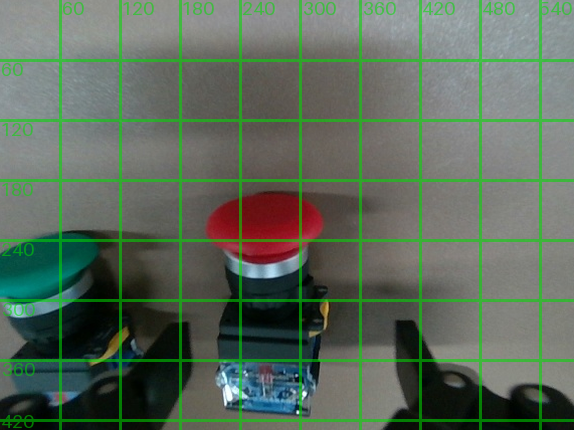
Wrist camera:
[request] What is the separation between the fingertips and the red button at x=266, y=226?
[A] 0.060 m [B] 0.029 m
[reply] A
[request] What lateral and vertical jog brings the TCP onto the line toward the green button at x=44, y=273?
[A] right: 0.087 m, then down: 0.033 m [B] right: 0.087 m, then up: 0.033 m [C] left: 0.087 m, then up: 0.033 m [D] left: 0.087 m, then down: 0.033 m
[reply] C
